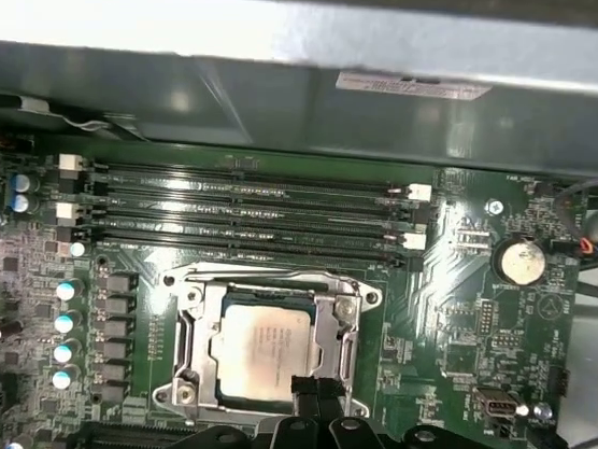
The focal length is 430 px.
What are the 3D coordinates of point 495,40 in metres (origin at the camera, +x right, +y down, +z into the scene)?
(0.022, -0.020, 0.047)

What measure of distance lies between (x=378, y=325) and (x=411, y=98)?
13.0 cm

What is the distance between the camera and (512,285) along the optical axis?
202 millimetres

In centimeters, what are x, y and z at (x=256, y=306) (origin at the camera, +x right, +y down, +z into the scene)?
(-1.9, 3.7, 19.3)

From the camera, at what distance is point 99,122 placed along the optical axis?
0.559ft

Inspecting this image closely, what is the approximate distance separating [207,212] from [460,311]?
0.422 feet

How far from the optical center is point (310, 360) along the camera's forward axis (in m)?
0.195

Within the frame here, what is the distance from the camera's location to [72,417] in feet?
0.660

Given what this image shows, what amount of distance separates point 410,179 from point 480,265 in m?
0.053

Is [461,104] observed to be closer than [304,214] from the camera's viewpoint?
Yes

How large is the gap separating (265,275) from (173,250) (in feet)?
0.145

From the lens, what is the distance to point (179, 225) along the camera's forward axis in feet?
0.645

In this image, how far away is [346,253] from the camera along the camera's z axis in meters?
0.198

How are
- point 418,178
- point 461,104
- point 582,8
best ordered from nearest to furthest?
point 582,8 → point 461,104 → point 418,178

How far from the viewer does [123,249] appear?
0.648 feet

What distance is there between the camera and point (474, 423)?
205 mm

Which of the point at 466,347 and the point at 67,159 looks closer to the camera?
the point at 67,159
